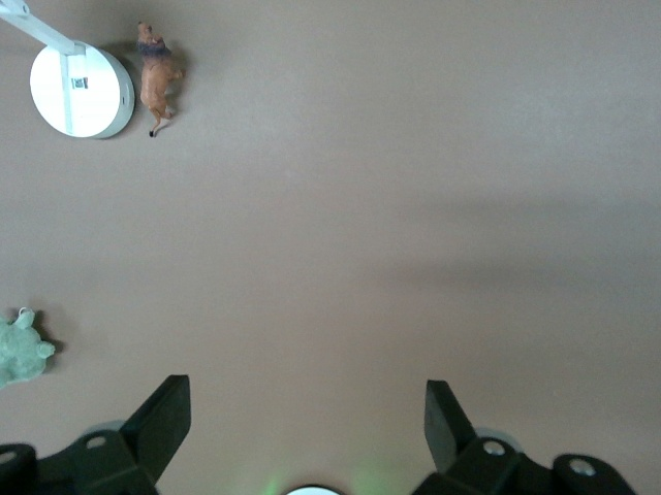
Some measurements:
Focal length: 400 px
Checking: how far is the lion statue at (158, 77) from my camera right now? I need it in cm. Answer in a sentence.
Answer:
The camera sees the lion statue at (158, 77) at a depth of 48.5 cm.
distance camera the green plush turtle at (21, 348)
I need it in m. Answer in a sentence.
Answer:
Along the camera's viewing axis, the green plush turtle at (21, 348) is 0.596 m out.
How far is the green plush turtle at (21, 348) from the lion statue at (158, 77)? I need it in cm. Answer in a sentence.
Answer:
From the green plush turtle at (21, 348) to the lion statue at (158, 77) it is 45.4 cm.
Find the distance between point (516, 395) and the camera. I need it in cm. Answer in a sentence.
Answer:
The estimated depth of point (516, 395) from the camera is 61.5 cm.
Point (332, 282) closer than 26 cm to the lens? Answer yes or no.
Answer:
No.
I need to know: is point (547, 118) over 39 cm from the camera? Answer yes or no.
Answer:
Yes.
